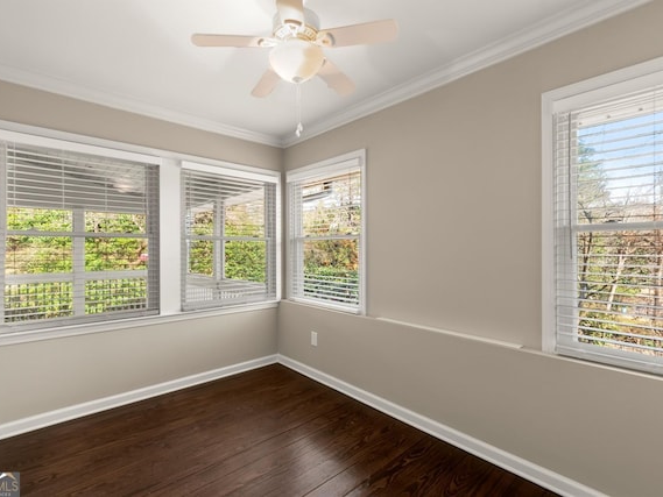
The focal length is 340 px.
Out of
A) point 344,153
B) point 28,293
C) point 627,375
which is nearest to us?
point 627,375

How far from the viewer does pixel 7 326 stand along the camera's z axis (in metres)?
2.37

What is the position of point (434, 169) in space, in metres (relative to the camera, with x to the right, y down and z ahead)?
(0.76, -0.59, 2.57)

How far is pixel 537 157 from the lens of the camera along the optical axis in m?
2.06

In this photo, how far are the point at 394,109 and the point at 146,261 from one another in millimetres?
2536

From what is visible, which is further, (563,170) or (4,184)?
(4,184)

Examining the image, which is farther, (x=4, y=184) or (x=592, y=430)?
(x=4, y=184)

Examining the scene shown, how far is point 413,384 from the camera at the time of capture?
2.63 meters

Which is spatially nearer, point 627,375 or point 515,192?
point 627,375

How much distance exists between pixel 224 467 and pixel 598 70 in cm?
308

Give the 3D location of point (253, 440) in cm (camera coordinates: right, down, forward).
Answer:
(-55, 134, 236)

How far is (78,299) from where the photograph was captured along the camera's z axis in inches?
105

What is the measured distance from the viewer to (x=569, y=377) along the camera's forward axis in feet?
6.24

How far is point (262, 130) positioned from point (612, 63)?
2887 mm

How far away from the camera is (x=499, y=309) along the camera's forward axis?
223 centimetres

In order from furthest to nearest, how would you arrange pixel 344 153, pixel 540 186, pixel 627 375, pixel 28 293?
pixel 344 153, pixel 28 293, pixel 540 186, pixel 627 375

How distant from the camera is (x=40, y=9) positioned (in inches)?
69.4

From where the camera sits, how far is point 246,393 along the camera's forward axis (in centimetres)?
309

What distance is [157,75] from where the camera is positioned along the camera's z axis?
96.9 inches

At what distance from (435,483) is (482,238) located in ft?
4.93

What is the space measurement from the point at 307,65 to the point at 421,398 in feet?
7.66

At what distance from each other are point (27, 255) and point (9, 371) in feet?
2.74

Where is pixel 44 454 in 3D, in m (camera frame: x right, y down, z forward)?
(-1.85, 1.33, 2.14)
